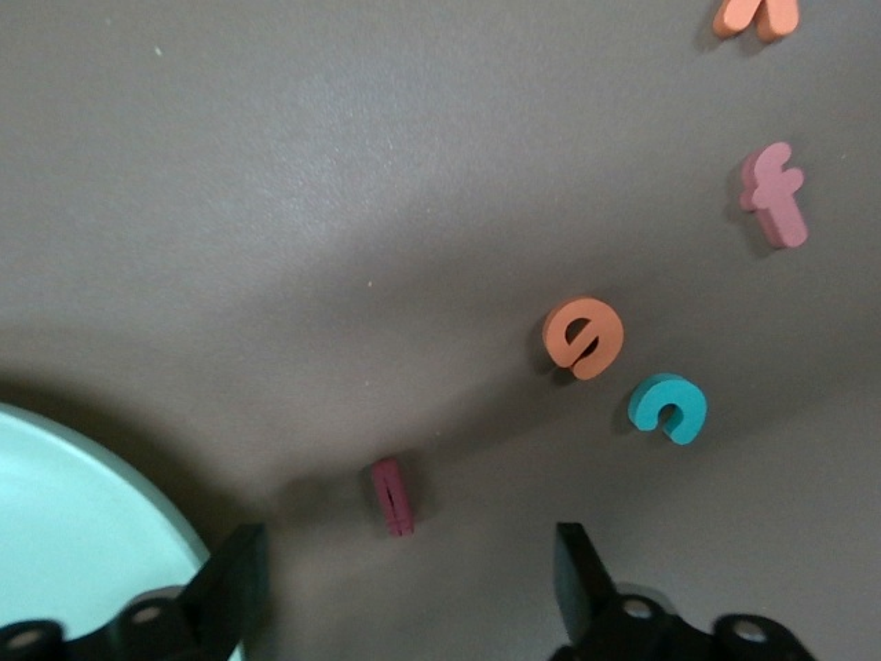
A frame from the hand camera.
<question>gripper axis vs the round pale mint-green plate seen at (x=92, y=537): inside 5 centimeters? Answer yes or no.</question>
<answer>no</answer>
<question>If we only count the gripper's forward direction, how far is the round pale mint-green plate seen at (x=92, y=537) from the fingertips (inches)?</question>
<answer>Estimated 0.6 inches.</answer>
